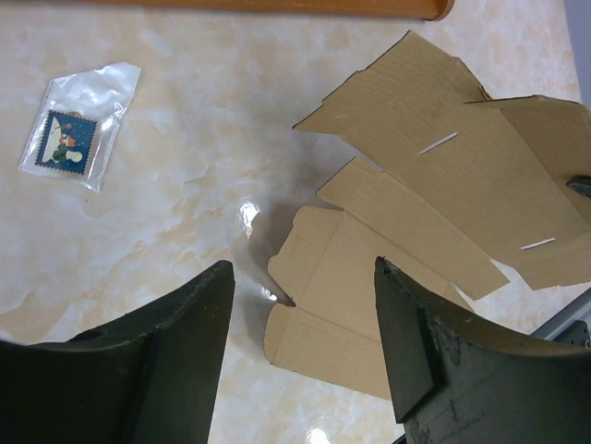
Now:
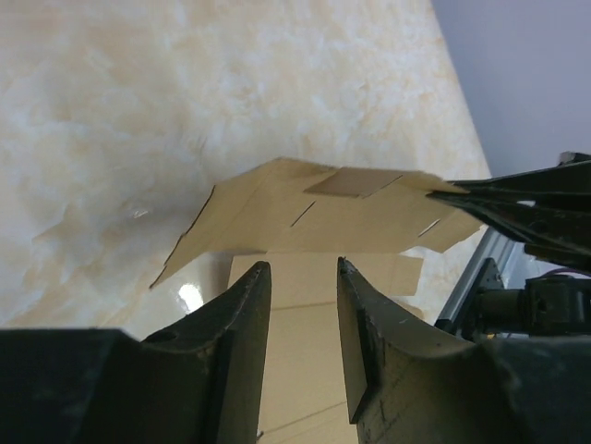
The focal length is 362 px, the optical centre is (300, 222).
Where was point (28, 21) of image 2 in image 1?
[217, 37]
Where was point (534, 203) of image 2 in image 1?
out of view
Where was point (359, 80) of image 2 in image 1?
hidden
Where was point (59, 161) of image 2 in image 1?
[212, 134]
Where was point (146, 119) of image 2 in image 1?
[276, 115]
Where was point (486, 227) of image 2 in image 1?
[585, 288]
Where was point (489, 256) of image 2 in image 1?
[582, 319]
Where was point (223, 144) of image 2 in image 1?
[329, 145]
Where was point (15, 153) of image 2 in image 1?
[188, 123]
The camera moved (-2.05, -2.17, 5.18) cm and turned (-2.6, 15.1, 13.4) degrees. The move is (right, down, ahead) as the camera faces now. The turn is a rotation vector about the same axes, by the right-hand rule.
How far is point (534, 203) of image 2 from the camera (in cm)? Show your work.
Same point in image 1: out of view, so can't triangulate
Estimated depth ≈ 22.0 cm
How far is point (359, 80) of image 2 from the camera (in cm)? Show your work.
Same point in image 1: hidden, so can't triangulate
Estimated depth ≈ 42.3 cm
